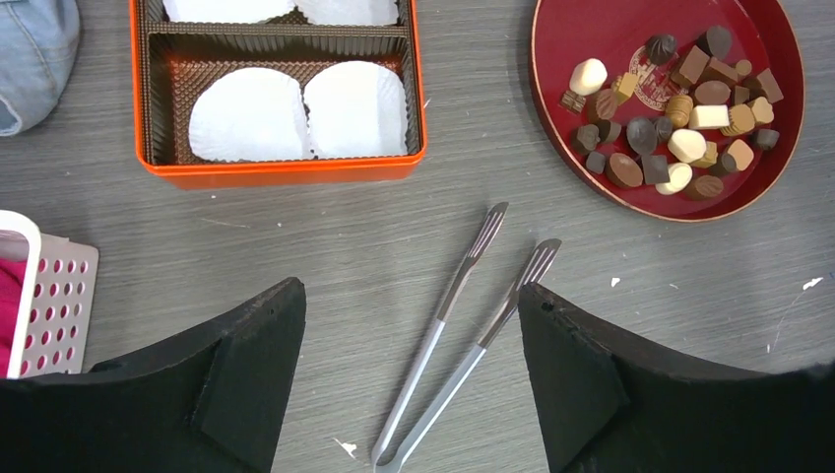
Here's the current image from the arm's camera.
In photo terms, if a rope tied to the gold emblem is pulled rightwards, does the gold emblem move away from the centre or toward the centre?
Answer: Away from the centre.
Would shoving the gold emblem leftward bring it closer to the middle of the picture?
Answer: Yes.
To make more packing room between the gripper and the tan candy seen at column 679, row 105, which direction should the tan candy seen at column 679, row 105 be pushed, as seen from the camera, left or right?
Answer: Right.
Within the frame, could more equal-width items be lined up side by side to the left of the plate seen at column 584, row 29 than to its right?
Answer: Yes.
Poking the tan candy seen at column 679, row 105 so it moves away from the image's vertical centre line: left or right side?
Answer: Left.
